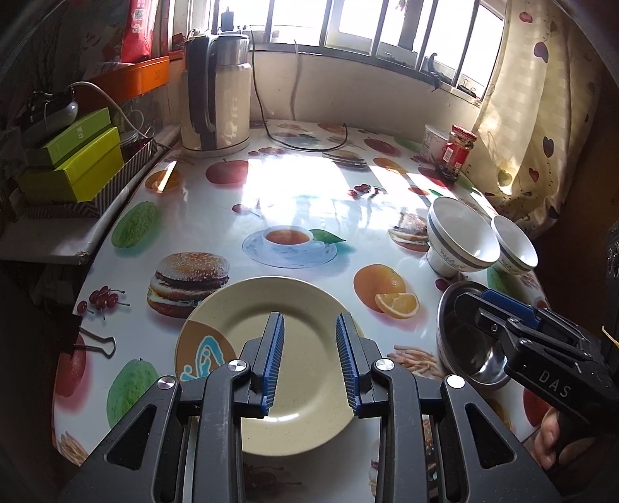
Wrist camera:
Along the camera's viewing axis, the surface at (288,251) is 11 in out.
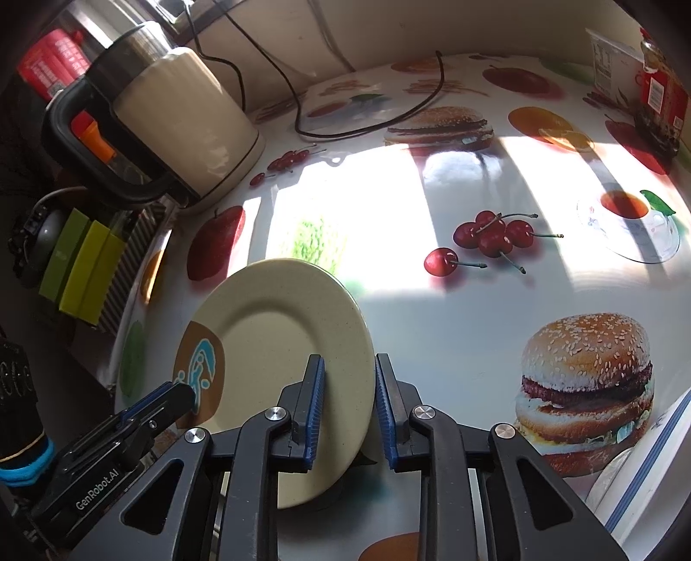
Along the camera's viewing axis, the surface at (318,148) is 9 in out.
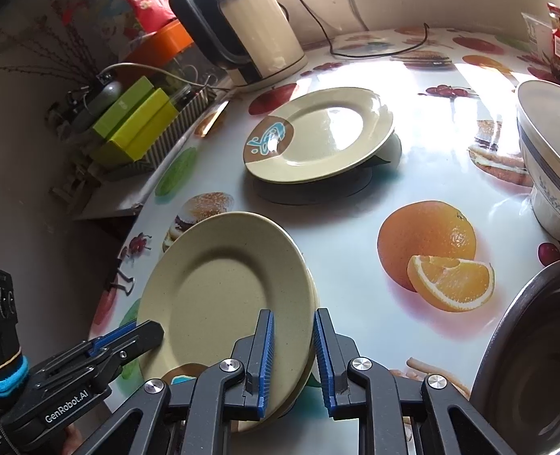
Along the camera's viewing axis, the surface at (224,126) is 14 in out.
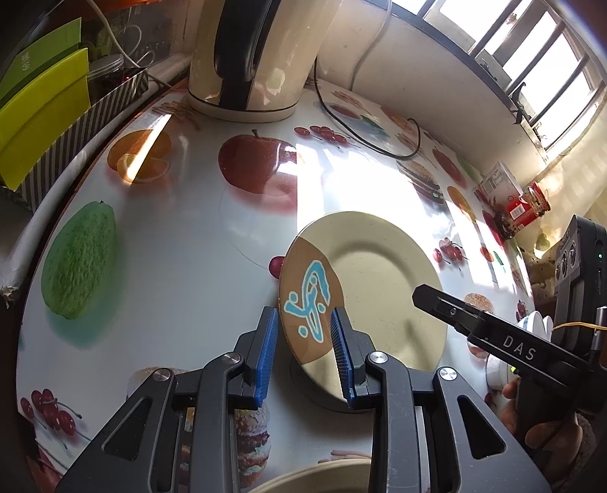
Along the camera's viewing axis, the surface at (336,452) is 4 in out.
